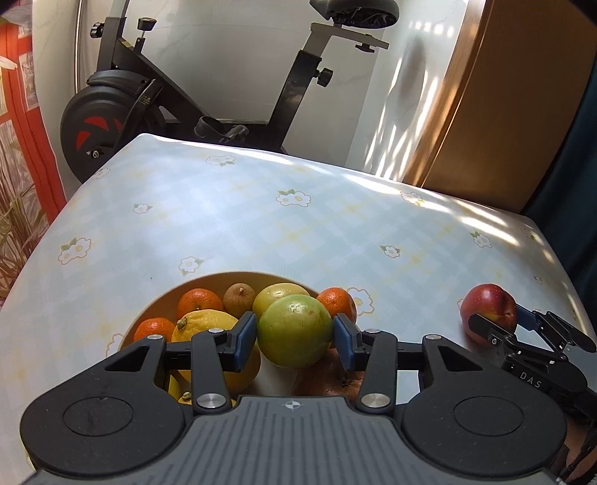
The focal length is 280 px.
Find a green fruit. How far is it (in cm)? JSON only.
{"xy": [295, 330], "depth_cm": 13.2}
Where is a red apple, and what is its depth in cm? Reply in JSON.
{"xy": [490, 300], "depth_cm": 22.1}
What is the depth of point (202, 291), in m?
0.203
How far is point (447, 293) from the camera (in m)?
0.292
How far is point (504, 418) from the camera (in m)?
0.044
